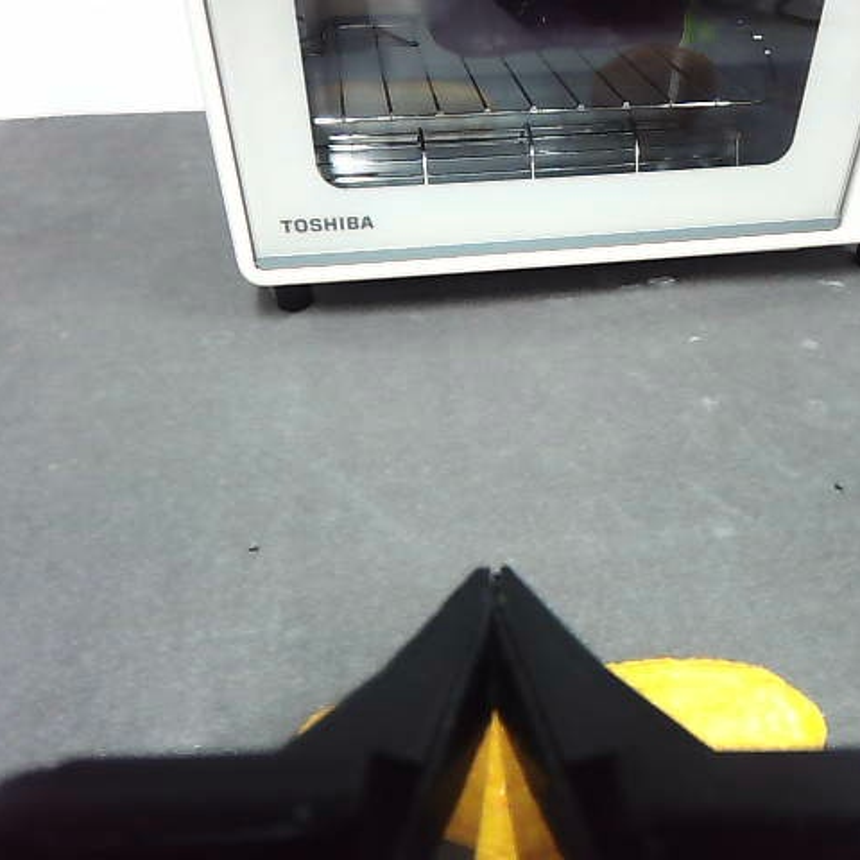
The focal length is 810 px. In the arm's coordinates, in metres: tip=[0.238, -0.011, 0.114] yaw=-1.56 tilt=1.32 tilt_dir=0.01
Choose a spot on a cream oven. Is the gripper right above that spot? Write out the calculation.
Cream oven: pixel (654, 129)
Going straight down, the gripper lands: below the picture
Error right in the picture ≈ 0.074 m
Error up in the picture ≈ 0.306 m
Picture right, in the arm's axes = (cos(yaw), sin(yaw)) = (cos(-1.56), sin(-1.56)) = (0.011, -1.000)
Picture up, in the arm's axes = (-sin(yaw), cos(yaw)) = (1.000, 0.011)
Move = error right × picture right + error up × picture up = 0.074 × (0.011, -1.000) + 0.306 × (1.000, 0.011) = (0.307, -0.071) m
New position = tip + move = (0.238, -0.011) + (0.307, -0.071) = (0.545, -0.082) m
Distance to move = √(0.307² + (-0.071)²) = 0.315 m
Lined up (within 0.02 m)? 0.315 ≥ 0.02, so no
